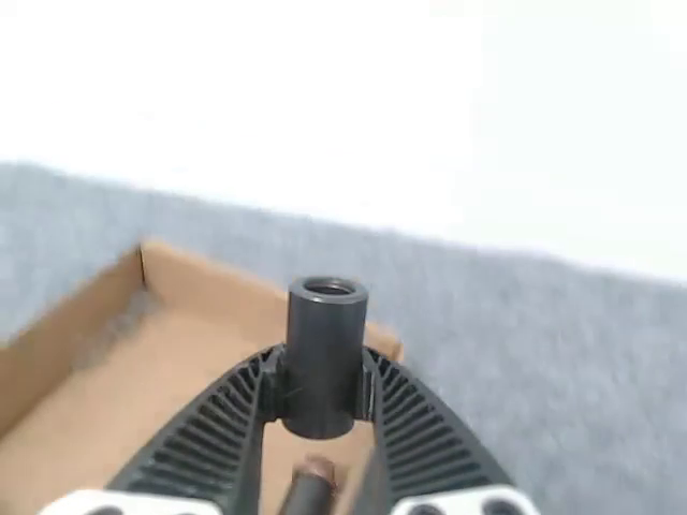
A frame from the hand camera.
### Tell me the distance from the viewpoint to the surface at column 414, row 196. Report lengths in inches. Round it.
16

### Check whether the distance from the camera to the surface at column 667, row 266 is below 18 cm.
no

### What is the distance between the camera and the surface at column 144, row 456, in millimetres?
82

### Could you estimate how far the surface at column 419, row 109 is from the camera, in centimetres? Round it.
36

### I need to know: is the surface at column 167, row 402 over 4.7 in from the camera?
yes

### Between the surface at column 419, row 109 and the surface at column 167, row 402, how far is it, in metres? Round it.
0.26

